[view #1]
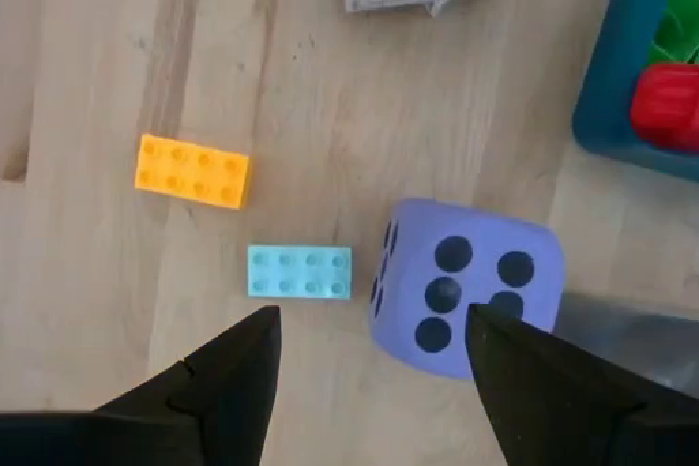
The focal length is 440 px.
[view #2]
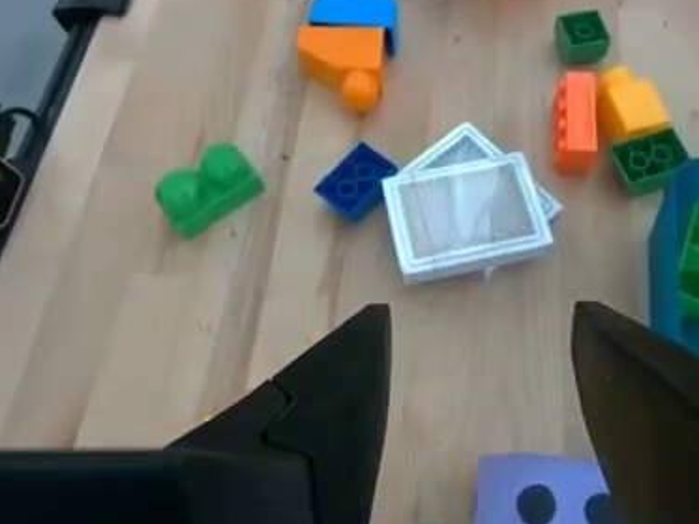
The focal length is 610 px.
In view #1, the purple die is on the right.
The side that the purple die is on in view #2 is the right.
